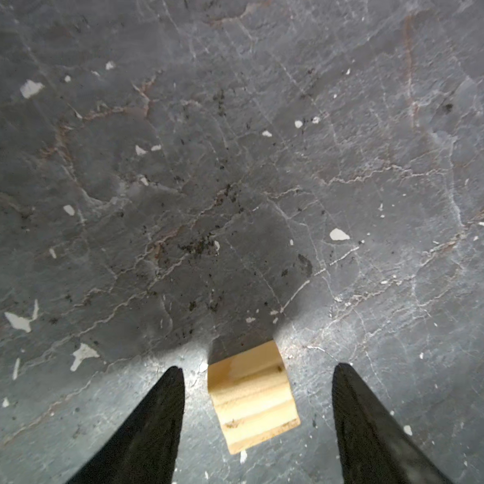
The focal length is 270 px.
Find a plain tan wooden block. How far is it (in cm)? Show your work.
Pixel: (250, 392)
Endpoints: (215, 410), (289, 384)
Apparent size = √((289 - 215)² + (410 - 384)²) = 78 px
Real size ≈ 2.9 cm
Distance from the camera = focal length · real size / apparent size = 270 · 2.9 / 78 = 10.0 cm
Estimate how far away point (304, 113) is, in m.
0.108
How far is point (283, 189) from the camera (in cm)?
11.1
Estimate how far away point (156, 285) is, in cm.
10.6
